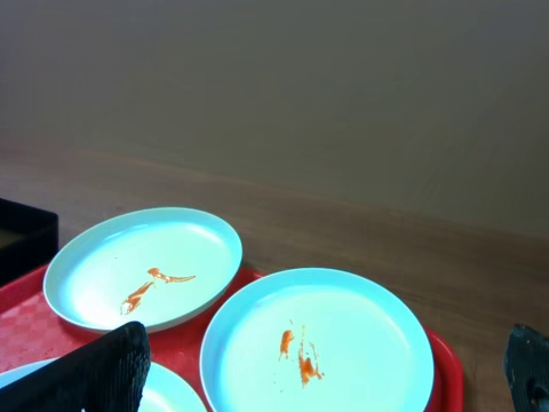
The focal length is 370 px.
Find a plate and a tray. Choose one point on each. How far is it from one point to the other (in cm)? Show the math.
Plate: pixel (316, 343), depth ≈ 31.9 cm
Tray: pixel (16, 332), depth ≈ 30.9 cm
Offset in the image plane ≈ 25.2 cm
Depth offset = 31.9 - 30.9 = 1.0 cm
Total distance = sqrt(offset in the image plane^2 + depth offset^2) = sqrt(25.2^2 + 1.0^2) = 25.2 cm
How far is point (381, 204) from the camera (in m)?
0.633
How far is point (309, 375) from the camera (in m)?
0.292
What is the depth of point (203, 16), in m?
0.585
